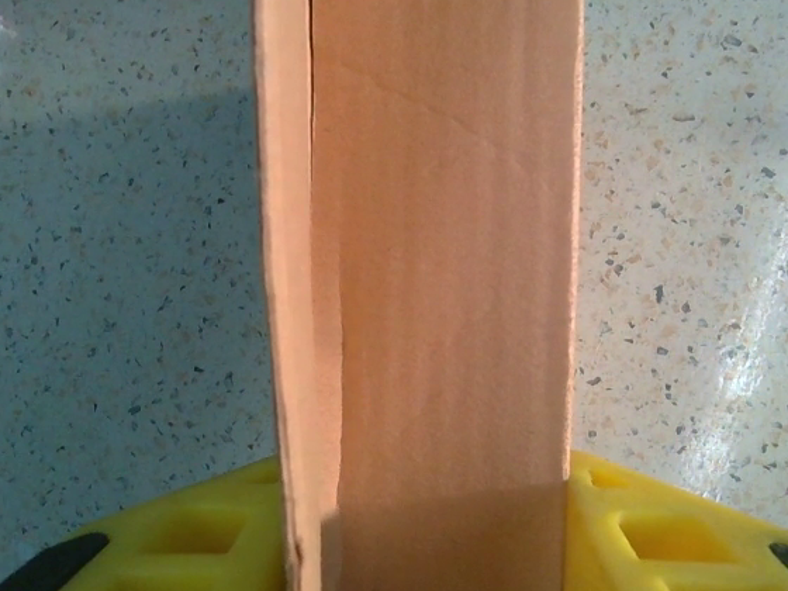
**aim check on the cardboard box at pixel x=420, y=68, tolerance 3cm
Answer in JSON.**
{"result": false}

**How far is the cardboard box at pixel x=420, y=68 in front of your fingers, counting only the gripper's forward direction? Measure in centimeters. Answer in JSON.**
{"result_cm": 0.8}

